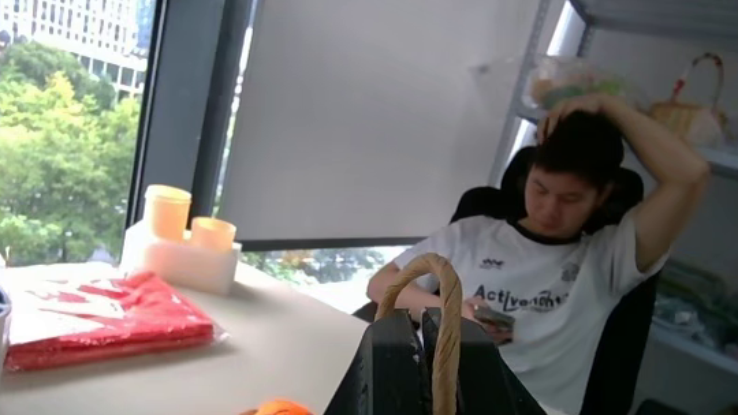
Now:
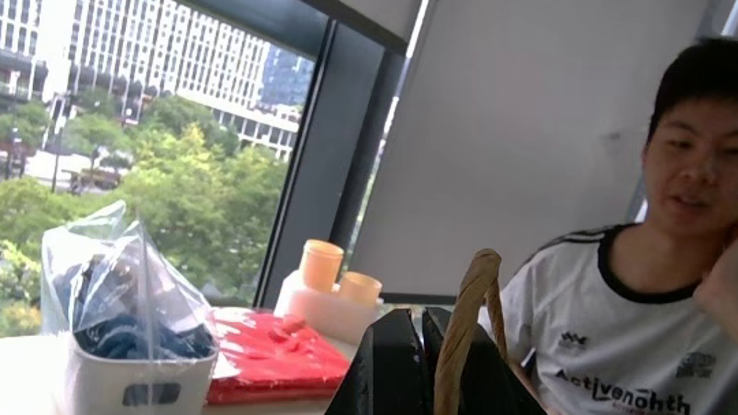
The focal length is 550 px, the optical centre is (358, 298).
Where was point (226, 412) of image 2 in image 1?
[48, 376]
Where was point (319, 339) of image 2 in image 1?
[168, 290]
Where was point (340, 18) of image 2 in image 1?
out of view
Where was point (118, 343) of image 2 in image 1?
out of view
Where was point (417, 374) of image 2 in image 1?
on the gripper
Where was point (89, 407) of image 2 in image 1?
out of view
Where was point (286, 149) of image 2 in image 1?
[135, 90]
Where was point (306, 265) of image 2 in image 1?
[152, 213]
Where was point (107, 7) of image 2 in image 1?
out of view
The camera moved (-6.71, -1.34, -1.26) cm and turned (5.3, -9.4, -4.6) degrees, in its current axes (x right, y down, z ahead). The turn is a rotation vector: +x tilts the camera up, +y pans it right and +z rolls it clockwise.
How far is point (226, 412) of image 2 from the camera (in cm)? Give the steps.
Match in image 1: (48, 376)
Lens distortion: small
Without the rotation = (48, 376) rotated by (-5.3, 9.4, 4.6) degrees = (147, 401)
Parallax in x = 147 − 226 = -79 px
Pixels from centre = 147 − 358 = -211 px
Depth = (focal length × move right − pixels from centre × move ahead) ÷ parallax = (550 × (-6.71) − (-211) × (-1.26)) ÷ (-79) = (-3690.5 − 265.86) ÷ (-79) = -3956.36 ÷ (-79) = 50.1 cm
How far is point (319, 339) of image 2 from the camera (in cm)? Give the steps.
Match in image 1: (168, 290)
Lens distortion: small
Without the rotation = (168, 290) rotated by (-5.3, 9.4, 4.6) degrees = (263, 329)
Parallax in x = 263 − 319 = -56 px
Pixels from centre = 263 − 358 = -95 px
Depth = (focal length × move right − pixels from centre × move ahead) ÷ parallax = (550 × (-6.71) − (-95) × (-1.26)) ÷ (-56) = (-3690.5 − 119.7) ÷ (-56) = -3810.2 ÷ (-56) = 68.0 cm
